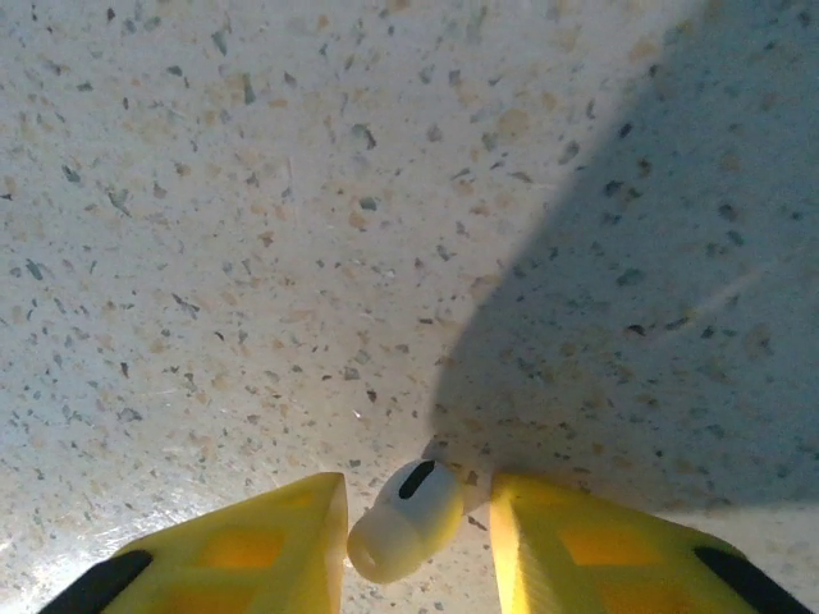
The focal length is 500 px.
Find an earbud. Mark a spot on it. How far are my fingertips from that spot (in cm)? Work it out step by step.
Where the fingertips would meet: pixel (418, 498), depth ≈ 9.3 cm
Earbud: pixel (416, 512), depth ≈ 8.4 cm
Ahead = object depth − fingertip depth = 8.4 − 9.3 = -0.9 cm
Right of the fingertips ≈ -0.1 cm
Down from the fingertips ≈ -0.1 cm
Total distance = √(ahead² + right² + down²) = √((-0.9)² + (-0.1)² + (-0.1)²) = 0.9 cm
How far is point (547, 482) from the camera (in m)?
0.09
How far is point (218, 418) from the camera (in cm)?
10.8
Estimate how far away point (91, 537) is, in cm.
13.6
